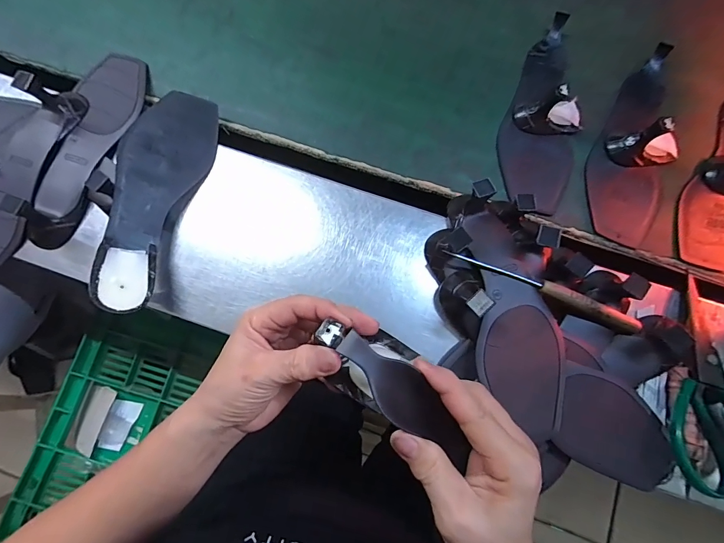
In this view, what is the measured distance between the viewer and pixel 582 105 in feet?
1.53

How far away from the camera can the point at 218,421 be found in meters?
0.26

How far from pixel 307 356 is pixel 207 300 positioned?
0.21m

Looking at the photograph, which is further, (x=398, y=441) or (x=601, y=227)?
(x=601, y=227)

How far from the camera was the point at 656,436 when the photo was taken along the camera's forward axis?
0.35 meters

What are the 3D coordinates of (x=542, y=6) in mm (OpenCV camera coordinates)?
(241, -354, 503)

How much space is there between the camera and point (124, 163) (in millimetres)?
390

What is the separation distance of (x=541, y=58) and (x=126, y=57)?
1.729 ft

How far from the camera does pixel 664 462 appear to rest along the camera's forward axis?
1.136ft

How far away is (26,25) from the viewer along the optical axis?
49.1 cm

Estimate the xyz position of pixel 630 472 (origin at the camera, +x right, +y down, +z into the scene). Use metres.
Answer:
(0.250, 0.188, 0.352)

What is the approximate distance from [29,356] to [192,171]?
1158mm

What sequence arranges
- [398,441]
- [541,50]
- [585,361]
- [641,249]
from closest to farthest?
1. [398,441]
2. [585,361]
3. [641,249]
4. [541,50]

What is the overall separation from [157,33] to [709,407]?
0.76m

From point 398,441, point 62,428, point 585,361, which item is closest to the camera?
point 398,441

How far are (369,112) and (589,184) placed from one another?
0.28m

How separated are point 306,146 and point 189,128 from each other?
0.430 feet

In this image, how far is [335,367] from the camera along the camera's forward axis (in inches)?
9.05

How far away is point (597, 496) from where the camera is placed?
1076 mm

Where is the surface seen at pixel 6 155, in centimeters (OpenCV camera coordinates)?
(-39.3, -12.8, 41.7)

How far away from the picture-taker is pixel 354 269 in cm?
40.6

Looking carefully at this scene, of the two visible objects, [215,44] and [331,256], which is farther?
[215,44]
